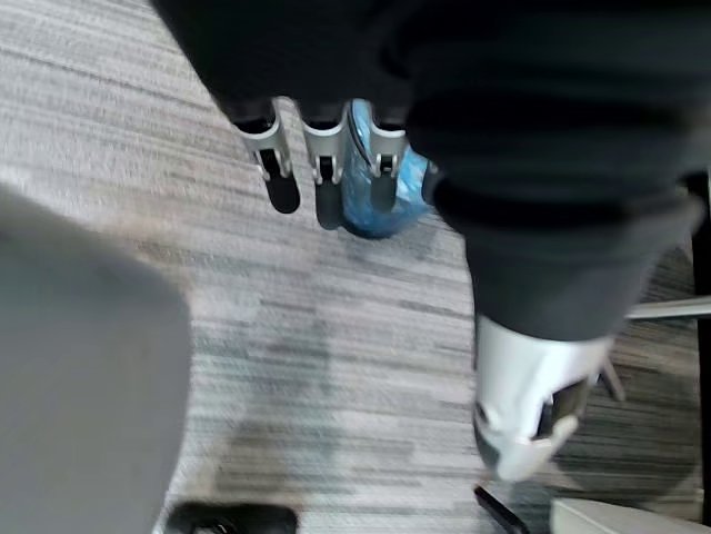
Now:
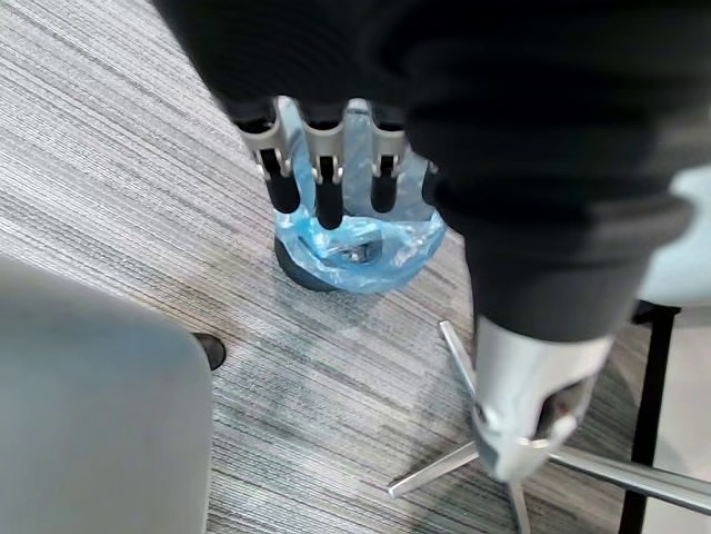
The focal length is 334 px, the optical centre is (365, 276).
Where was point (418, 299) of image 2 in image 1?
hidden
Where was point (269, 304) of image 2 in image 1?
[346, 260]
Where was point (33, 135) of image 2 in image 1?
[89, 167]
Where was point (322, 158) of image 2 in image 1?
on the gripper
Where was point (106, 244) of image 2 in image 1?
[193, 247]
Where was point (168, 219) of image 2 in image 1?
[235, 210]
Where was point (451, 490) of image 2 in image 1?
hidden
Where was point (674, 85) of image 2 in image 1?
on the gripper
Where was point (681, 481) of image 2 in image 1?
out of view
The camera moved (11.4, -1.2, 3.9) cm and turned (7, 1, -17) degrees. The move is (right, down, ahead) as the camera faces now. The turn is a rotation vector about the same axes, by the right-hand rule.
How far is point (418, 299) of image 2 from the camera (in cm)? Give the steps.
In image 1: hidden, so can't triangulate
Estimated depth ≈ 66.4 cm
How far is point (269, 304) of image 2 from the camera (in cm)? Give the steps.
In image 1: (346, 260)
Lens distortion: small
With the camera's turn undone = (346, 260) rotated by (-7, -1, 17) degrees = (340, 295)
Parallax in x = 340 − 269 = 71 px
Pixels from centre = 340 − 365 = -25 px
Depth = (focal length × move right − pixels from centre × move ahead) / parallax = (334 × 11.4 − (-25) × 3.9) / 71 = (3807.6 − (-97.5)) / 71 = 3905.1 / 71 = 55.0 cm
